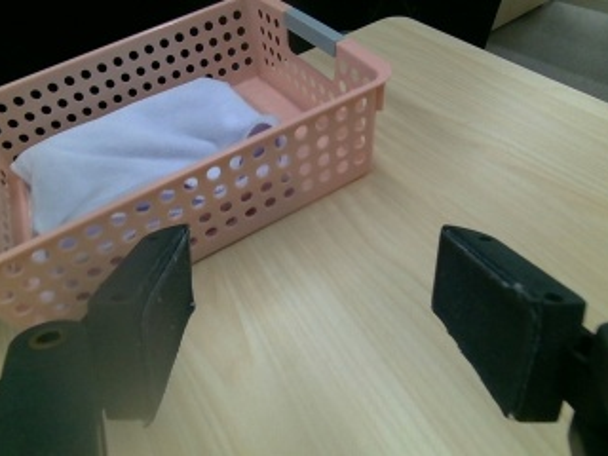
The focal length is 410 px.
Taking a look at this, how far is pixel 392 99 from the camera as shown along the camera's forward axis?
391 mm

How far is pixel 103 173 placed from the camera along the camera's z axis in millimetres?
308

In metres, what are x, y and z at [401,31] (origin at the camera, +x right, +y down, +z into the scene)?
(0.110, -0.223, 0.475)

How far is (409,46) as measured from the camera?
0.45m

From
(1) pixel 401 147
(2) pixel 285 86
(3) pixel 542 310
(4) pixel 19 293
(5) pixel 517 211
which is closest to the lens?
(3) pixel 542 310

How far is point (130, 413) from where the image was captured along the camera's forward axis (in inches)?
2.76

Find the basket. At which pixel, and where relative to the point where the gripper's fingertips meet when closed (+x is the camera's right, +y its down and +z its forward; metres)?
(293,162), offset (-0.009, -0.050, 0.161)

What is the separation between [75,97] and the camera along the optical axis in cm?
36.7

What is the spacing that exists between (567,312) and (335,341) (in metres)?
0.18

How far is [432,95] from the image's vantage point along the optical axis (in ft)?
1.27

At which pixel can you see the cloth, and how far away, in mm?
[132, 143], 322 mm

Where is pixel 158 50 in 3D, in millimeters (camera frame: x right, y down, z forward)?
(-135, -165, 374)

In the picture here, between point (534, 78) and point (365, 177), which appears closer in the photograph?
point (365, 177)

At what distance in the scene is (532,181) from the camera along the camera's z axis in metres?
0.30

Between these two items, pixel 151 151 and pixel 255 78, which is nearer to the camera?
pixel 151 151

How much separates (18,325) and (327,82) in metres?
0.28

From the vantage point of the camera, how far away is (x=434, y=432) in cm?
20.5

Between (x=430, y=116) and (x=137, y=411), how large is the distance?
0.35 meters

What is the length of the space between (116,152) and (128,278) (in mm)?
282
